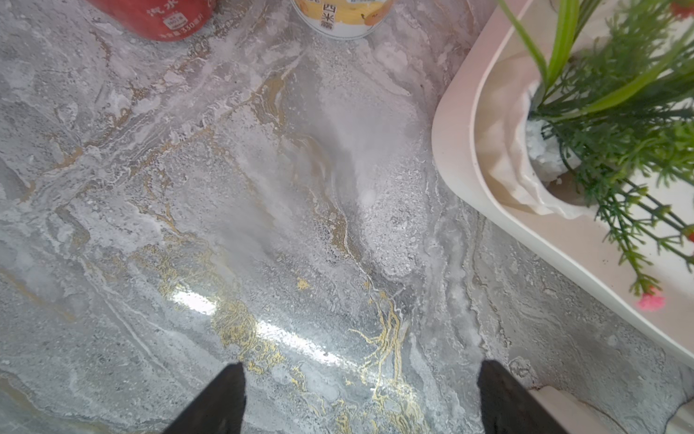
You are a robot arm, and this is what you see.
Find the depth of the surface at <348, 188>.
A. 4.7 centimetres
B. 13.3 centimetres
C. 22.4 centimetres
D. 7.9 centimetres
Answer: C.
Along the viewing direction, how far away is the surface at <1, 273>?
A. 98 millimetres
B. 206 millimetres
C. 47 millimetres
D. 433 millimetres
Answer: B.
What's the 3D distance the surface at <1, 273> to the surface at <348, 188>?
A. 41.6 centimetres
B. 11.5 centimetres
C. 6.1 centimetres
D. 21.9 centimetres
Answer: D.
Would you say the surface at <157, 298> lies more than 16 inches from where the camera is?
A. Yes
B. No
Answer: B.
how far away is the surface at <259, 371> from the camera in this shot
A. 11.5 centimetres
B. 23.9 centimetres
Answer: B.
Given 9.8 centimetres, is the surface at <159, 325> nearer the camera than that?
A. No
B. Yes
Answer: A.
